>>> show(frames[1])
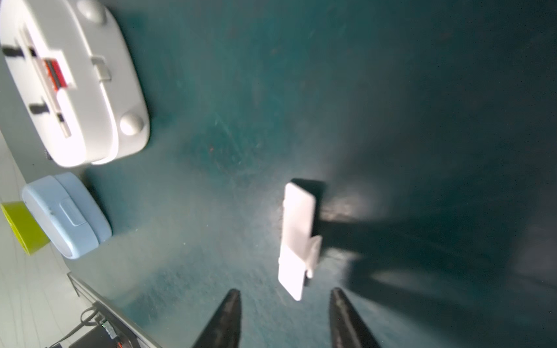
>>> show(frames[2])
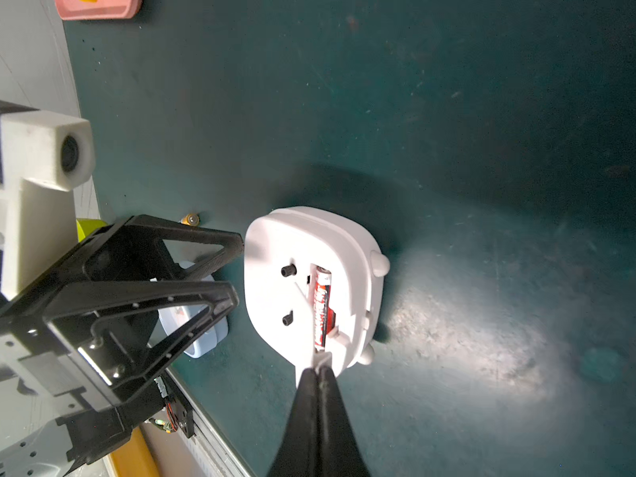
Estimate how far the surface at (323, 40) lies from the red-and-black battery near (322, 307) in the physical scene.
Approximately 15.0 cm.
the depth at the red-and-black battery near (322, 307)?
Estimated at 14.9 cm.
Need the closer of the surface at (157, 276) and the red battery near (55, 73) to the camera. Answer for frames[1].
Closer: the red battery near (55, 73)
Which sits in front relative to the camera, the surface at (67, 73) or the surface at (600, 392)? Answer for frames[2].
It looks like the surface at (600, 392) is nearer.
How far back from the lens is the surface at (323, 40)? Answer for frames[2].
Depth: 16.4 cm.
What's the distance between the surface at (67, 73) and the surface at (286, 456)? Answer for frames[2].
Estimated: 67.9 cm.
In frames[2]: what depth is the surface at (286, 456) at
Looks like 6.2 cm.
